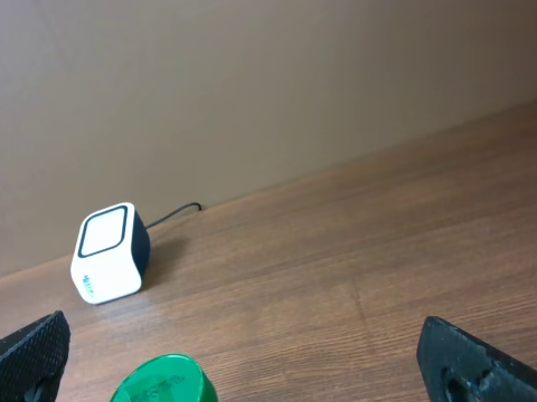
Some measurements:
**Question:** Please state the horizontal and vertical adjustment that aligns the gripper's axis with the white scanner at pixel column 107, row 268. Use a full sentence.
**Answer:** The sideways and vertical offset from the gripper's axis to the white scanner at pixel column 107, row 268 is 18 cm to the left and 20 cm down.

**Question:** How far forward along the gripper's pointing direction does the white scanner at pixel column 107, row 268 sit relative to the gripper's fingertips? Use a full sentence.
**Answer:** The along-axis distance from the fingertips to the white scanner at pixel column 107, row 268 works out to 31 cm.

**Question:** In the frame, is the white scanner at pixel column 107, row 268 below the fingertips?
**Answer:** No.

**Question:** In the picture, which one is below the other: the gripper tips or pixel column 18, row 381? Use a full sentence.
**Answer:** Pixel column 18, row 381 appears below the gripper tips in the picture.

